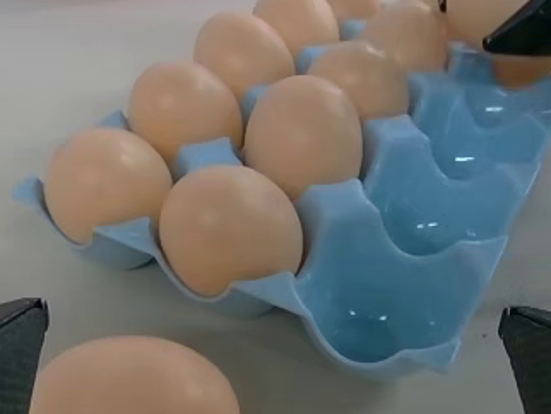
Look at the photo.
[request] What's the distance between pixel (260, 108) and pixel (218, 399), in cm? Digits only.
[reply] 11.6
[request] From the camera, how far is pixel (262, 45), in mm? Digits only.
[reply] 280
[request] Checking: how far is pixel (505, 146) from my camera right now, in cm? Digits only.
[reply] 25.8
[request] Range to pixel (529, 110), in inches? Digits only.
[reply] 10.6
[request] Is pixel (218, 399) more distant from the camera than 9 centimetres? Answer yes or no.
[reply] yes
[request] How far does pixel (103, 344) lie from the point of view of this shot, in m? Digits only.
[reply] 0.148
